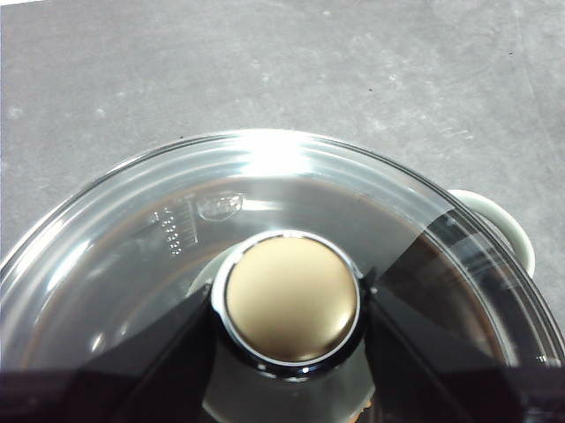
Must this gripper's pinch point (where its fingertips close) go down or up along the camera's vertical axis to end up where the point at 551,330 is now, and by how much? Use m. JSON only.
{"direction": "down", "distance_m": 0.028}

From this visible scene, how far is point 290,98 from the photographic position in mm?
449

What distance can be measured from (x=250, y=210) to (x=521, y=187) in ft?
1.039

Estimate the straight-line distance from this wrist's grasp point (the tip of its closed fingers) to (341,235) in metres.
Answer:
0.097

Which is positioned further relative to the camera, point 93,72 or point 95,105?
point 93,72

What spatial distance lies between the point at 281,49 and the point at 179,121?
0.563 ft

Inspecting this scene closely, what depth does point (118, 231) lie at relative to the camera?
0.657ft

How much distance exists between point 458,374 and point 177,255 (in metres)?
0.169

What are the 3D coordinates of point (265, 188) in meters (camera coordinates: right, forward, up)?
(-0.013, 0.223, 0.013)

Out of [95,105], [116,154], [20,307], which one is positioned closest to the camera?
[20,307]

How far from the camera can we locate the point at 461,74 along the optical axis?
50.4 centimetres

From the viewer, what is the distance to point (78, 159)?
14.70 inches

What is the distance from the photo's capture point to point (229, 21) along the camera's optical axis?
519mm

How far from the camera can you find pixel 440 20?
1.869 feet

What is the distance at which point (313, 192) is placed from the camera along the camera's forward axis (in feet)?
0.732

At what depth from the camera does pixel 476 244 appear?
20.6 centimetres

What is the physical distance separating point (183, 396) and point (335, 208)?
0.142 meters

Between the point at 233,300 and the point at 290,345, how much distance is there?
0.019 m

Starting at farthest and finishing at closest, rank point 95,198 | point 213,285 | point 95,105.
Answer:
point 95,105 → point 95,198 → point 213,285

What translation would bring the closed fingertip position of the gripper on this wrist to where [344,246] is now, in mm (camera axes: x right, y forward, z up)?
(31, 92, 8)

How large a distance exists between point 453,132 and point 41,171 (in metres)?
0.415

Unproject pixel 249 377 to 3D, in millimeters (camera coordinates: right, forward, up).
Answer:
(-12, 118, -48)

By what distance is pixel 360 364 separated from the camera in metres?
0.123

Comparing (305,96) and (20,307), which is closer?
(20,307)

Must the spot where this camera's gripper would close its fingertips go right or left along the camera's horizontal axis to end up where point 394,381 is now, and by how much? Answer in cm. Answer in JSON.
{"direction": "right", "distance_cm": 2.7}

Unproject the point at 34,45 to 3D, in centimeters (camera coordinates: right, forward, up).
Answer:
(-29.0, 45.7, 19.1)

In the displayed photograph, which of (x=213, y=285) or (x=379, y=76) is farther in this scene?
(x=379, y=76)
